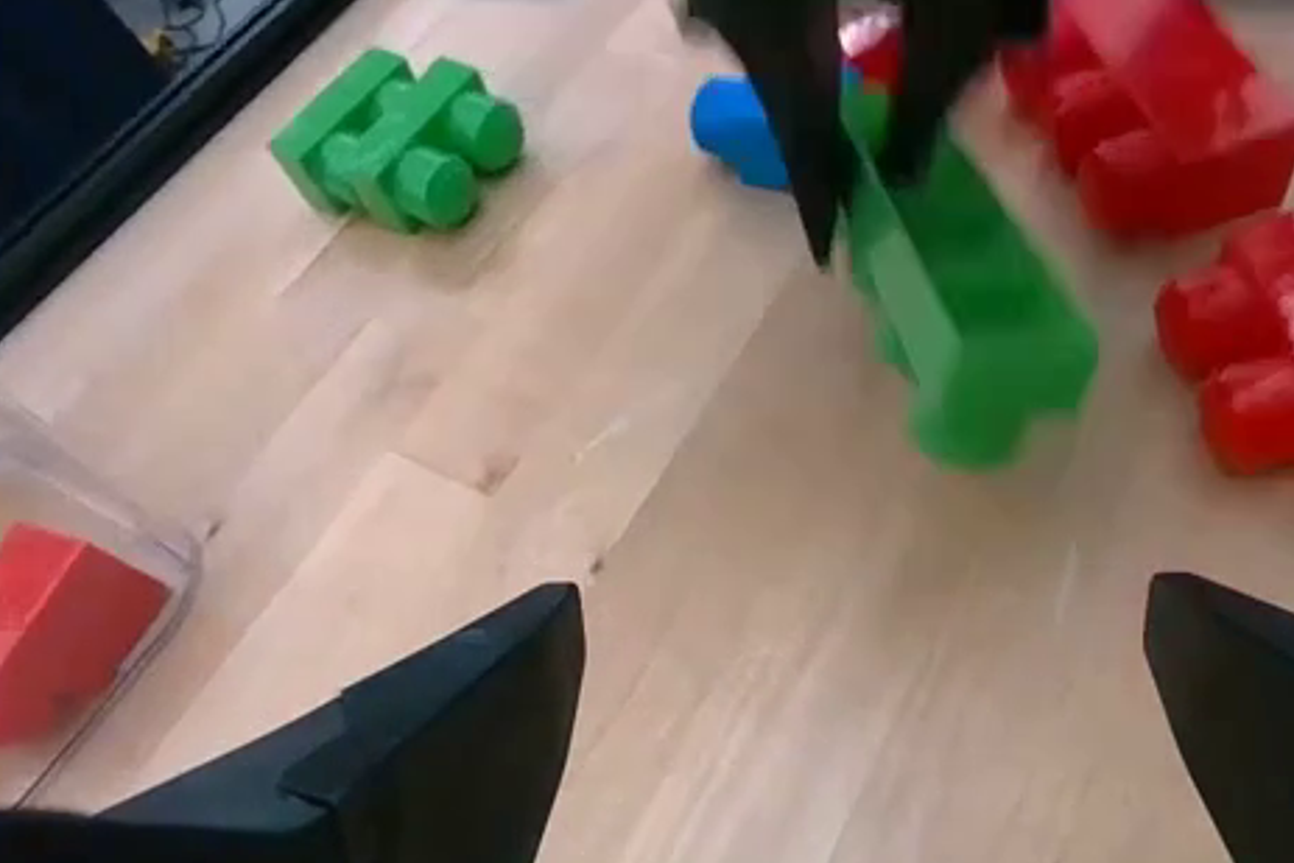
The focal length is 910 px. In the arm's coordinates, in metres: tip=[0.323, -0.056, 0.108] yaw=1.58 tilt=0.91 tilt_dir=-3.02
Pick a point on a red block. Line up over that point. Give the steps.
Red block: at (46, 627)
Going straight down, the gripper lands at: (885, 821)
Error right in the image ≈ -0.231 m
Error up in the image ≈ 0.053 m
Image right, in the arm's axes = (cos(yaw), sin(yaw)) = (cos(1.58), sin(1.58)) = (-0.009, 1.000)
Image up, in the arm's axes = (-sin(yaw), cos(yaw)) = (-1.000, -0.009)
Move = error right * image right + error up * image up = -0.231 * (-0.009, 1.000) + 0.053 * (-1.000, -0.009) = (-0.051, -0.231) m
Goal = tip + move = (0.323, -0.056) + (-0.051, -0.231) = (0.272, -0.287) m
Length of the move = sqrt((-0.051)^2 + (-0.231)^2) = 0.237 m
Lined up already (within 0.02 m)? 0.237 >= 0.02, so no
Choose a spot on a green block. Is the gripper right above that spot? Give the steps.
Green block: at (387, 146)
Going straight down, the gripper lands at: (885, 821)
Error right in the image ≈ -0.169 m
Error up in the image ≈ 0.239 m
Image right, in the arm's axes = (cos(yaw), sin(yaw)) = (cos(1.58), sin(1.58)) = (-0.009, 1.000)
Image up, in the arm's axes = (-sin(yaw), cos(yaw)) = (-1.000, -0.009)
Move = error right * image right + error up * image up = -0.169 * (-0.009, 1.000) + 0.239 * (-1.000, -0.009) = (-0.237, -0.171) m
Goal = tip + move = (0.323, -0.056) + (-0.237, -0.171) = (0.086, -0.227) m
Length of the move = sqrt((-0.237)^2 + (-0.171)^2) = 0.292 m
Lined up (within 0.02 m)? 0.292 >= 0.02, so no
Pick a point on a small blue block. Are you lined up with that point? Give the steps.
Small blue block: at (728, 124)
Going straight down, the gripper lands at: (885, 821)
Error right in the image ≈ -0.038 m
Error up in the image ≈ 0.223 m
Image right, in the arm's axes = (cos(yaw), sin(yaw)) = (cos(1.58), sin(1.58)) = (-0.009, 1.000)
Image up, in the arm's axes = (-sin(yaw), cos(yaw)) = (-1.000, -0.009)
Move = error right * image right + error up * image up = -0.038 * (-0.009, 1.000) + 0.223 * (-1.000, -0.009) = (-0.223, -0.040) m
Goal = tip + move = (0.323, -0.056) + (-0.223, -0.040) = (0.100, -0.096) m
Length of the move = sqrt((-0.223)^2 + (-0.040)^2) = 0.227 m
Lined up (within 0.02 m)? 0.227 >= 0.02, so no
